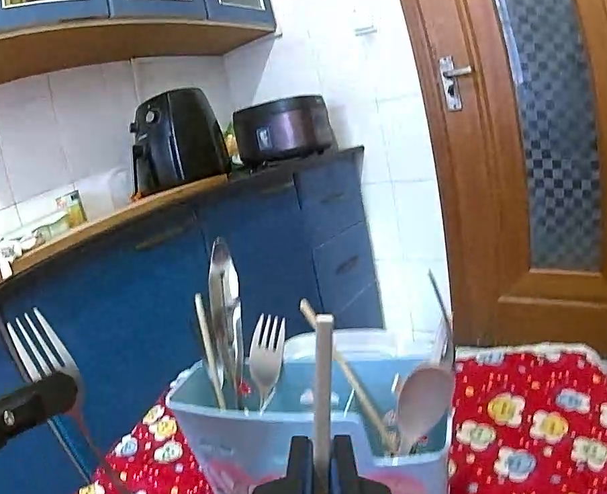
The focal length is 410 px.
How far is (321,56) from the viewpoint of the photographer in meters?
1.431

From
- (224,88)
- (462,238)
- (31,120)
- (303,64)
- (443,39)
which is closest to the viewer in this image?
(31,120)

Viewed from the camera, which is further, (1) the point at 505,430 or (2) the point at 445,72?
(2) the point at 445,72

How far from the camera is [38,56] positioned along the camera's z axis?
0.888 m

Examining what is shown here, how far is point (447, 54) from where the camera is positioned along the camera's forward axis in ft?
3.842

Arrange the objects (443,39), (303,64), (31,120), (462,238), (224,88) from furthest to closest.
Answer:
(224,88) → (303,64) → (462,238) → (443,39) → (31,120)

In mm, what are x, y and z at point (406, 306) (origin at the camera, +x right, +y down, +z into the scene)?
(408, 229, 1587)

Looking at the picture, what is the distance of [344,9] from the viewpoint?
1.313m

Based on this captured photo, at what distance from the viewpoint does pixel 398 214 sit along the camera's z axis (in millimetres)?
1483

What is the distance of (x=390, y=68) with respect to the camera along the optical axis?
4.314 feet

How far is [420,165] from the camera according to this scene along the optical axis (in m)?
1.376

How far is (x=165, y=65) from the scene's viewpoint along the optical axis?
4.611ft

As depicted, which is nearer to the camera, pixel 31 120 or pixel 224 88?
pixel 31 120

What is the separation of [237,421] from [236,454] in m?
0.033

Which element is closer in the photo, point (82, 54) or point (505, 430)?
point (505, 430)

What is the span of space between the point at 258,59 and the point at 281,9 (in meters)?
0.232

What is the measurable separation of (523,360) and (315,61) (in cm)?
134.7

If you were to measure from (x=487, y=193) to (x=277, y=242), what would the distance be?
701mm

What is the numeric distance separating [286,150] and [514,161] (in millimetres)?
716

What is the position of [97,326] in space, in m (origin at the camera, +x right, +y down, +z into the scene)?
(-0.371, 0.125, 0.667)

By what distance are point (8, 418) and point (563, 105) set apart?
4.555 ft

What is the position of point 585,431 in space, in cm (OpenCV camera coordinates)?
(26.4, 15.4, 28.7)

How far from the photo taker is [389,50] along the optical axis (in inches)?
50.88
